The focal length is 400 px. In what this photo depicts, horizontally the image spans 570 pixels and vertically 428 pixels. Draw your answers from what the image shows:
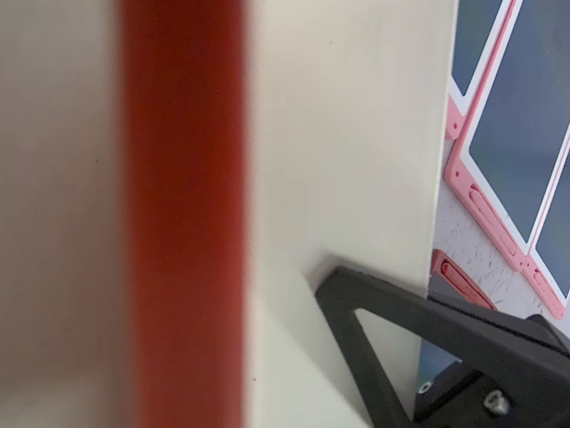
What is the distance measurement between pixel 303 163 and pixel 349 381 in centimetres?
8.8

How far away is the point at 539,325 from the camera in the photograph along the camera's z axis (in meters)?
0.17

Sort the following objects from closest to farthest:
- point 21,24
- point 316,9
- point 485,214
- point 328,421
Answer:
point 21,24
point 316,9
point 328,421
point 485,214

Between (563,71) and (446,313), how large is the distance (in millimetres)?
362

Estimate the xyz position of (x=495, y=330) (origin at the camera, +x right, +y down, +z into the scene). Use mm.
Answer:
(70, 38, 147)

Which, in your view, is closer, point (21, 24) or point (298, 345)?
point (21, 24)

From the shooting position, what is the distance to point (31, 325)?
4.19 inches

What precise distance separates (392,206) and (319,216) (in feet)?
0.11

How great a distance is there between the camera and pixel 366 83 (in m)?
0.16

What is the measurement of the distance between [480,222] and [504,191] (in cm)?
4.1

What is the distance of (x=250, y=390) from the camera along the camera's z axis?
14.8 cm

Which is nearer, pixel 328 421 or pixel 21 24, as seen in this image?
pixel 21 24

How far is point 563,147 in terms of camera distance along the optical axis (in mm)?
452

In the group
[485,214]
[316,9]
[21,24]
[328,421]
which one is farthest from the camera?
[485,214]

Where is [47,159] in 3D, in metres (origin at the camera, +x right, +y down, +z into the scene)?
(-0.067, -0.014, 0.105)

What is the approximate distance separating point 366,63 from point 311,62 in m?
0.02

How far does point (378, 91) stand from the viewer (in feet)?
0.53

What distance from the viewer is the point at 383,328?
0.529 feet

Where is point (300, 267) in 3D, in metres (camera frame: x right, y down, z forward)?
(0.005, 0.020, 0.156)

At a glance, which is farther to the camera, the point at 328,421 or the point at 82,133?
the point at 328,421

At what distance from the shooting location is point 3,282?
0.10 meters

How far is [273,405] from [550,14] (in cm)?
37.4

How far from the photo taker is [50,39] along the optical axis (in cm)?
10.4
